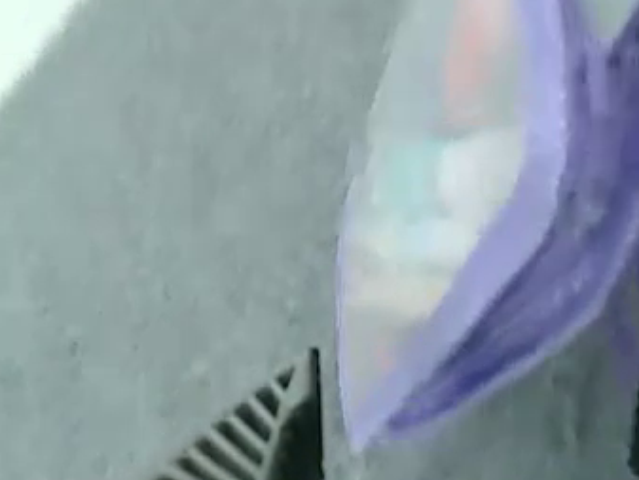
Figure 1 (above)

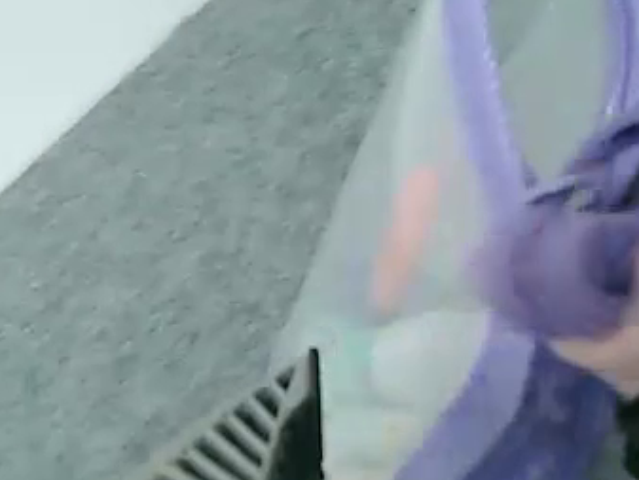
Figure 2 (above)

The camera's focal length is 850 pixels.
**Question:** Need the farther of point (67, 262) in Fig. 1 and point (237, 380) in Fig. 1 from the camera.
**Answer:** Point (67, 262) in Fig. 1 is deeper.

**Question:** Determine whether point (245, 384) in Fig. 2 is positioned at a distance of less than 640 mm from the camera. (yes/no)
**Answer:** Yes

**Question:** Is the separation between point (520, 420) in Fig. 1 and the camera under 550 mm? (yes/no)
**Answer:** Yes

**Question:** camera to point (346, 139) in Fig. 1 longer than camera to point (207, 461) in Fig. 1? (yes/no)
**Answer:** Yes

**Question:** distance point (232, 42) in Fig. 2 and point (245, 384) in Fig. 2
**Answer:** Estimated: 230 mm.

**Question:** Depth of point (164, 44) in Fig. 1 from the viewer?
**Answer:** Estimated at 455 mm.

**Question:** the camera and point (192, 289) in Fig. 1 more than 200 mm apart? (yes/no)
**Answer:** Yes

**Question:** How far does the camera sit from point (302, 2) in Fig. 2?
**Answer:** Depth: 489 mm.

